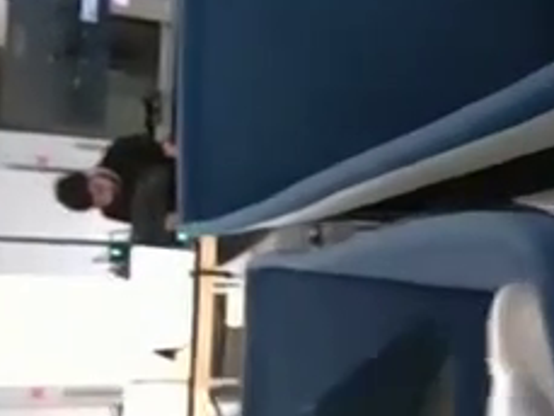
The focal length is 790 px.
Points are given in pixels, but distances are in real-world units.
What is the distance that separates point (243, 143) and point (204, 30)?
0.049m

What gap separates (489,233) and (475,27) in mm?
273

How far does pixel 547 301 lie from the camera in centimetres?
10.1

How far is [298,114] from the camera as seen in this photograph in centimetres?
34.6

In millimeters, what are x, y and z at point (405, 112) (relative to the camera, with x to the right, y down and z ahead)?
(59, -44, 358)

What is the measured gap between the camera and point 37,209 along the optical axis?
3.599m

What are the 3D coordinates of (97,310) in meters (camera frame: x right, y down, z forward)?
(-0.736, 0.443, 3.613)

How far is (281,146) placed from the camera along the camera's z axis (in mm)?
342

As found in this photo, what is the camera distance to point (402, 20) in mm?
360

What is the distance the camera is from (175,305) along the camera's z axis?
9.457 ft

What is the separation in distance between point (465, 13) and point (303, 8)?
7.9 centimetres

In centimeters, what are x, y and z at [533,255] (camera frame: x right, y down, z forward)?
(3.6, 0.7, 10.5)

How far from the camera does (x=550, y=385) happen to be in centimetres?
10.0

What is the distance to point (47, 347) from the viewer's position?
11.782ft

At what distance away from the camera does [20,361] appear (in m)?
3.582
